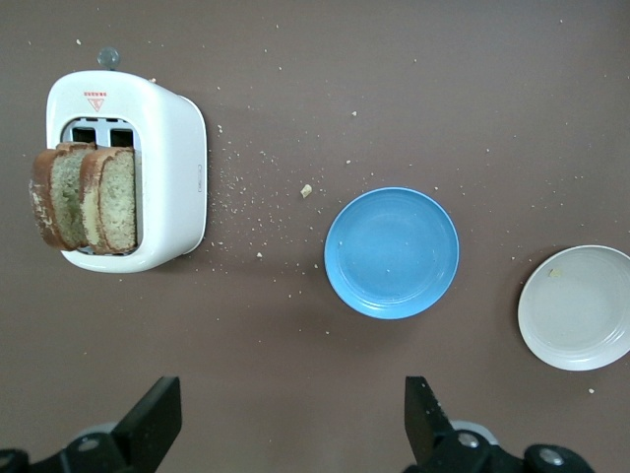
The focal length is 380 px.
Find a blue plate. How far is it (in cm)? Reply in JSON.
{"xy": [392, 245], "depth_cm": 57.8}
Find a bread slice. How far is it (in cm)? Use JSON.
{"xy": [108, 176], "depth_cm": 36.6}
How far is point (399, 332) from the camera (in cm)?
60.6
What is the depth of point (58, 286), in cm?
60.7
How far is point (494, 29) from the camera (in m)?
0.532
